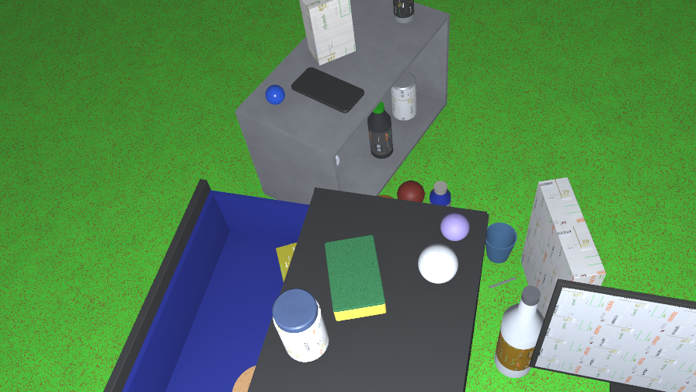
Depth estimate for the bottle at pixel [380, 132], please. Answer in metres.
1.6 m
dist the surface at [294, 314] to the ball at pixel [454, 226] in metres?
0.3 m
What's the camera's distance to the surface at [315, 284] in metres?
1.0 m
Estimate the distance that separates the phone at pixel [328, 89] and the bottle at pixel [380, 132]. Answer in metres.
0.2 m
Which is the more distant of the surface at [405, 147] and the phone at pixel [328, 89]?
the surface at [405, 147]
Which of the surface at [441, 106] and the ball at pixel [454, 226] is at the greater distance from the camera?
the surface at [441, 106]
